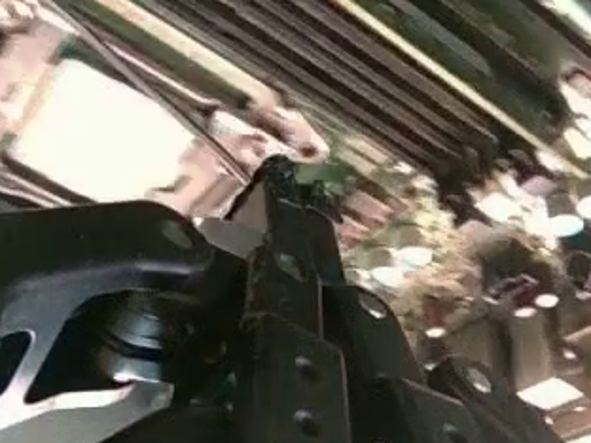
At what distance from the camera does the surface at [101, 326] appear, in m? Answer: It's 0.105m away.
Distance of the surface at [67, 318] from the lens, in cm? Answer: It's roughly 9.4cm from the lens.
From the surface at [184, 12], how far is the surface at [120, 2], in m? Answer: They're about 0.015m apart.
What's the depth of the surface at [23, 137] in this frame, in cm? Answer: Roughly 19.5cm.
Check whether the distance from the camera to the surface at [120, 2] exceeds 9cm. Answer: yep
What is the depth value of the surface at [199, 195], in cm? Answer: The surface at [199, 195] sits about 21.0cm away.
